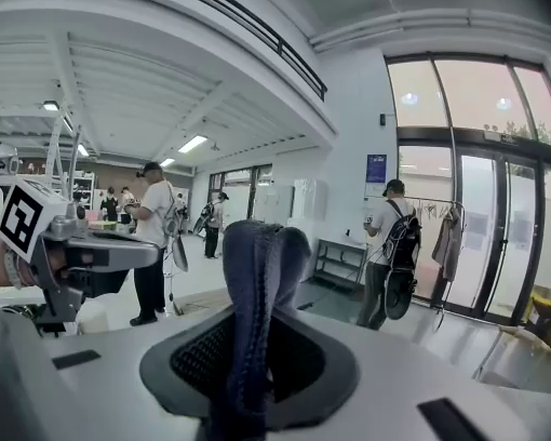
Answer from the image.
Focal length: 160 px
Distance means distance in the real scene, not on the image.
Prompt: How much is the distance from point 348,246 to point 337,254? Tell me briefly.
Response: Approximately 0.32 metres.

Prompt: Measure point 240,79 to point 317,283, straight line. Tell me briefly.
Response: They're about 2.80 metres apart.

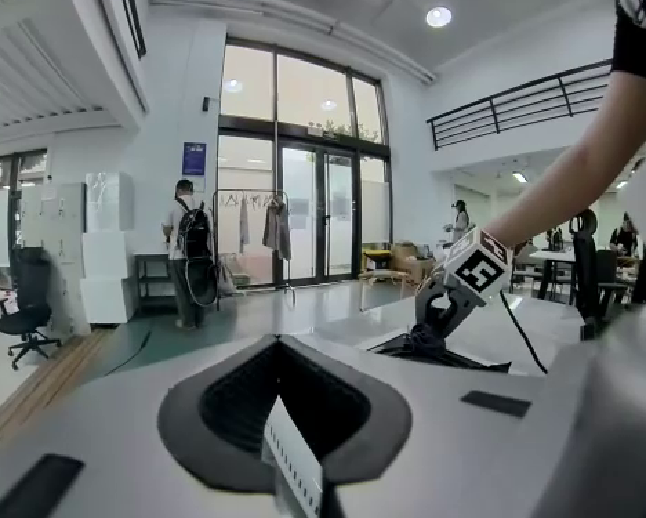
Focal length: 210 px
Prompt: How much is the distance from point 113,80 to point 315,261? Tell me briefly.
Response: Approximately 3.43 metres.

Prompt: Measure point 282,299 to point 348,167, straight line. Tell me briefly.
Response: They're about 2.51 metres apart.

